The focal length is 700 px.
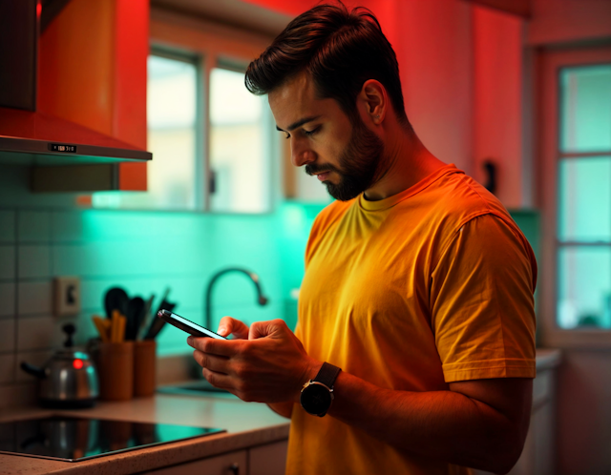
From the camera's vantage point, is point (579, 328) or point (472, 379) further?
point (579, 328)

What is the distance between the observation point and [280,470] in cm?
173

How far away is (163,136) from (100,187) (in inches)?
26.5

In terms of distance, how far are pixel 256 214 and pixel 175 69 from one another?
639 millimetres

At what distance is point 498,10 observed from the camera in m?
1.71

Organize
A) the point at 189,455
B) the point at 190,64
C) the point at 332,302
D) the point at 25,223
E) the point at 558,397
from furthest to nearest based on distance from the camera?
the point at 558,397 > the point at 190,64 > the point at 25,223 > the point at 189,455 > the point at 332,302

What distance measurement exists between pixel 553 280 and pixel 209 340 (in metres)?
2.33

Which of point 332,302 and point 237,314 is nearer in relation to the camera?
point 332,302

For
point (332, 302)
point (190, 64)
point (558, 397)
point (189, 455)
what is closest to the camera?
point (332, 302)

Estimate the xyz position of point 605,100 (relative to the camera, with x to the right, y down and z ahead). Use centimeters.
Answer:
(133, -61, 308)

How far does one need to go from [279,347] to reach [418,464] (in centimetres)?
30

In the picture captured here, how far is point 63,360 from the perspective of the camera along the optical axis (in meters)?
1.88

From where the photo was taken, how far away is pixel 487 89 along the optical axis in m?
2.95

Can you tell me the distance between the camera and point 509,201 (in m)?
2.90

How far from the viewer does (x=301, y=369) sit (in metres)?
1.11

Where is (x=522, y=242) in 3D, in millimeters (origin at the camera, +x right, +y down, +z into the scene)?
(343, 8, 1102)

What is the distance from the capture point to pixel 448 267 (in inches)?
42.4

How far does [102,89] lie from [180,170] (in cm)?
70

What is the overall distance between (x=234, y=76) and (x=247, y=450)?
154 cm

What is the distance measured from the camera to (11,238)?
76.2 inches

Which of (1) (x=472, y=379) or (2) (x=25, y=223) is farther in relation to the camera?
(2) (x=25, y=223)

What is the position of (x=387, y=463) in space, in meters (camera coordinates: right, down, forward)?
(0.14, 0.38, 1.16)

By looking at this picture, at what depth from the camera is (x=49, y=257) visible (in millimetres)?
2035
